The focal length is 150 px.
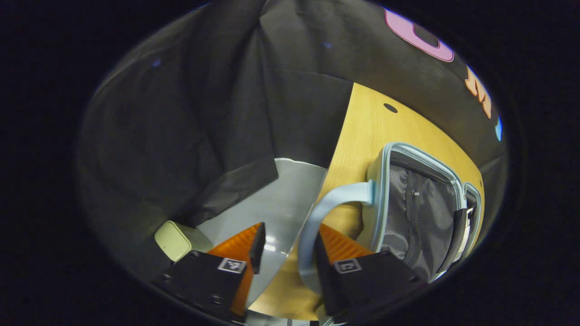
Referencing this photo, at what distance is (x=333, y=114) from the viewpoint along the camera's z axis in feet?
1.889

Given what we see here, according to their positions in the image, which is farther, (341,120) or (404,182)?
(341,120)

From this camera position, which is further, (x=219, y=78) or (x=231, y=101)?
(x=231, y=101)

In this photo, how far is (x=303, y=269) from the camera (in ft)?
0.322

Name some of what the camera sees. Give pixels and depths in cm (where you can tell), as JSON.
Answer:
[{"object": "open suitcase", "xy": [421, 203]}, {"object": "grey floor", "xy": [281, 199], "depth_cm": 76.9}]

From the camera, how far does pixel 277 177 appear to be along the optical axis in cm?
83.8

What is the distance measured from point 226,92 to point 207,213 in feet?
2.138

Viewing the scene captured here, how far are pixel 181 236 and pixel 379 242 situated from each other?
2.064ft

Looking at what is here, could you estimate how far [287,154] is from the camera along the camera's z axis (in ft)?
2.803

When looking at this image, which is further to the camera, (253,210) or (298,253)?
(253,210)

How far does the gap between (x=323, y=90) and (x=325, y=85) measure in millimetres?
26

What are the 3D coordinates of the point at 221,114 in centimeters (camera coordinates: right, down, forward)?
(-23.1, -20.0, 42.5)

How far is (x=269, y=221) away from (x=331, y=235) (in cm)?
65.9

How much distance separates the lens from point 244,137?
578 millimetres

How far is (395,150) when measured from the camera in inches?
6.07

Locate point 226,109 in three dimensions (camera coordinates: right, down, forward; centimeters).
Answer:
(-21.5, -21.8, 42.7)

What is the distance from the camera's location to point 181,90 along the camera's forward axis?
0.816 ft

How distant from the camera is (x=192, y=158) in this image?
16.80 inches
